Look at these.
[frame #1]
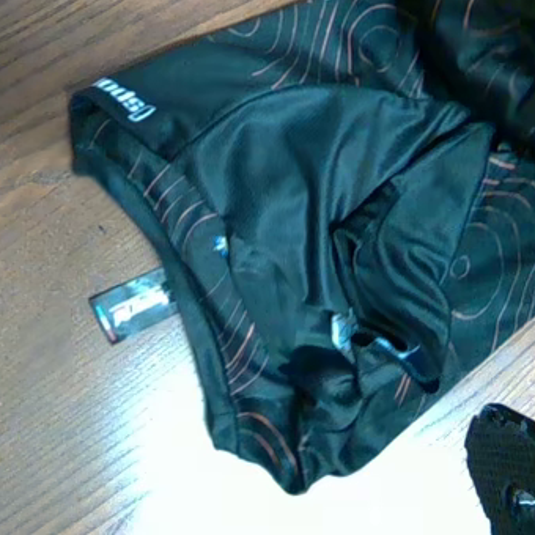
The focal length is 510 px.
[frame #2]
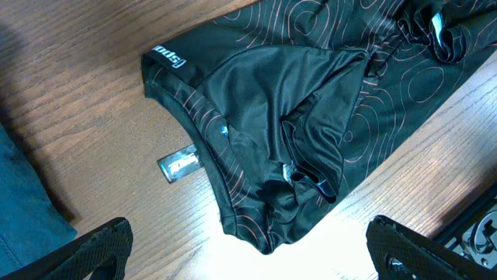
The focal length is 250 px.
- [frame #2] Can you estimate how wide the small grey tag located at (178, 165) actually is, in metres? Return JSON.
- {"answer_m": 0.030}
